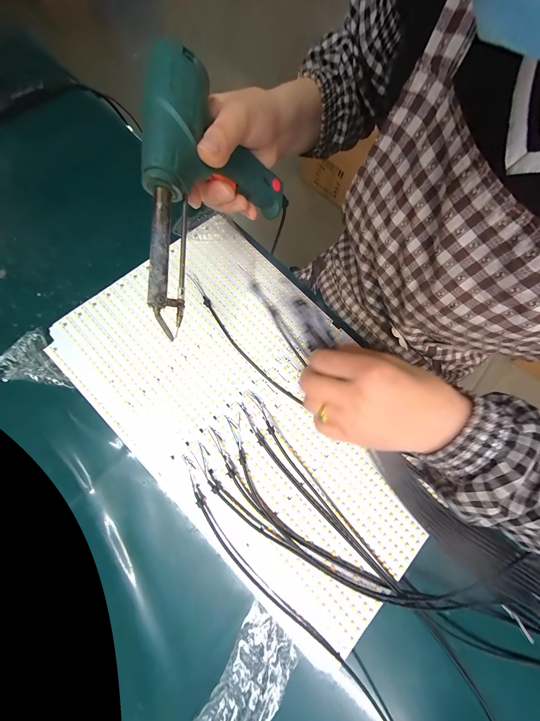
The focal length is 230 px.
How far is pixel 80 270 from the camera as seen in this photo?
294 millimetres

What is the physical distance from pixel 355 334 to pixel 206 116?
270mm

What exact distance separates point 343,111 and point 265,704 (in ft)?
1.954

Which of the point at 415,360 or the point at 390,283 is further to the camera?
the point at 415,360

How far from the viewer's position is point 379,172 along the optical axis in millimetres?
195

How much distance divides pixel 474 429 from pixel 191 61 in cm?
31.7

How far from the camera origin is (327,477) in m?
0.232

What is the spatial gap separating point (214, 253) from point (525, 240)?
0.912ft

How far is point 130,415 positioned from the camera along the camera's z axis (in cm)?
23.6

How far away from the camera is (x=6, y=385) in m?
0.250

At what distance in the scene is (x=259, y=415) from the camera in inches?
9.50

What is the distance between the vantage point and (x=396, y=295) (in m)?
0.233

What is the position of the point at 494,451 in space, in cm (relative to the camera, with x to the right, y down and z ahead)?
(15.5, 6.2, 15.8)

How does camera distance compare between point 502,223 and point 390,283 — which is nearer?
point 502,223

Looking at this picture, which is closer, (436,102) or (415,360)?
(436,102)

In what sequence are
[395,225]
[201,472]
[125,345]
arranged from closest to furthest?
1. [395,225]
2. [201,472]
3. [125,345]

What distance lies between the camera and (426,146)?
6.45 inches

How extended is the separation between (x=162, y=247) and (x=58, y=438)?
23.0 centimetres

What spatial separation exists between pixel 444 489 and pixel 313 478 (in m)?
0.108

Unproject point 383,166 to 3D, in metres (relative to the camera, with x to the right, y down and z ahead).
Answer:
(0.094, -0.161, 0.191)

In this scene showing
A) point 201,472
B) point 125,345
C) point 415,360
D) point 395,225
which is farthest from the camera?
point 415,360

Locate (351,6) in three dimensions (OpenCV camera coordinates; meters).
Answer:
(0.081, -0.348, 0.226)

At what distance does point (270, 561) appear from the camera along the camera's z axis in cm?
21.0
